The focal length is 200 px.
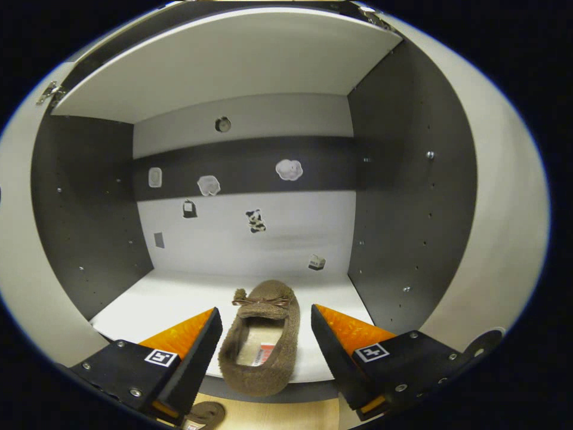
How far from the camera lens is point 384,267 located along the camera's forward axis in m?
0.257

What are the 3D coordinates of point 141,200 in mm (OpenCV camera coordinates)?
(-350, -42, 363)

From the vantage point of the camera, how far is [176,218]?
0.383 meters

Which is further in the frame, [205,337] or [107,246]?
[107,246]

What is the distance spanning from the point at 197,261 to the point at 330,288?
0.323 m

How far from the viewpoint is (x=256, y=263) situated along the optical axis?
0.422 metres

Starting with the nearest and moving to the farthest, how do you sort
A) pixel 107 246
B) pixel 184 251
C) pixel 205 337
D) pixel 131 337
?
pixel 205 337 → pixel 131 337 → pixel 107 246 → pixel 184 251

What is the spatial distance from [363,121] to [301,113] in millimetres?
123

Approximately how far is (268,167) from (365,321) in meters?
0.370

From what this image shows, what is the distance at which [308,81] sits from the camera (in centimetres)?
26.2

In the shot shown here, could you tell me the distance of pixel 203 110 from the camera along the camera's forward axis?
1.042ft

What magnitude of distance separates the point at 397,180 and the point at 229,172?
0.301 m

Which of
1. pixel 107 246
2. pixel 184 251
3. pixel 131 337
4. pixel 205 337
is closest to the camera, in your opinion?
pixel 205 337

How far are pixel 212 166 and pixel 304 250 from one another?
0.930ft

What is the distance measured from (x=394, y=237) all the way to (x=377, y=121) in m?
0.194

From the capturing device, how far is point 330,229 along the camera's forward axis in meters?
0.405

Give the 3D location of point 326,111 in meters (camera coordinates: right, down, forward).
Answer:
(0.088, -0.237, 0.332)

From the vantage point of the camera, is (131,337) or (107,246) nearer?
(131,337)

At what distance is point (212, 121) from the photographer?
1.075 ft

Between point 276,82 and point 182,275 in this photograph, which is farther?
point 182,275

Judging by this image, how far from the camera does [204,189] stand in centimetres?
36.8

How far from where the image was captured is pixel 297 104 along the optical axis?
32.6 centimetres

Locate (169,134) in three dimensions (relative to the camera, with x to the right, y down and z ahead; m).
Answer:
(-0.251, -0.206, 0.327)
